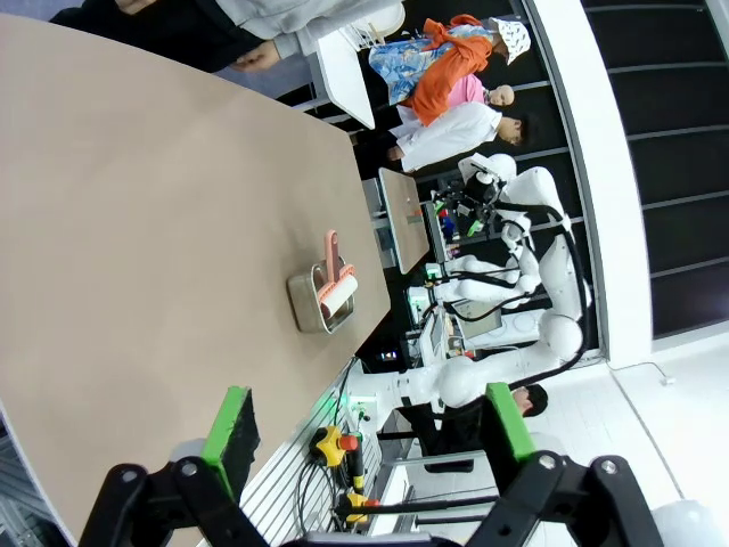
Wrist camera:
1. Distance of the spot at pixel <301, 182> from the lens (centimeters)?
86.2cm or so.
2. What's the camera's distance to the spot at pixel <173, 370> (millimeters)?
The camera is 427mm from the spot at pixel <173, 370>.
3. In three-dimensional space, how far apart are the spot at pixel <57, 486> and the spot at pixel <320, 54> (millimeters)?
About 1318mm apart.
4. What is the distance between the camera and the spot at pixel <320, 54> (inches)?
Estimated at 47.2in.
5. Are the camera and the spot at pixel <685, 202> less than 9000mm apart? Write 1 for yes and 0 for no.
1
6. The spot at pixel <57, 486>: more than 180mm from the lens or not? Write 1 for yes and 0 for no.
1
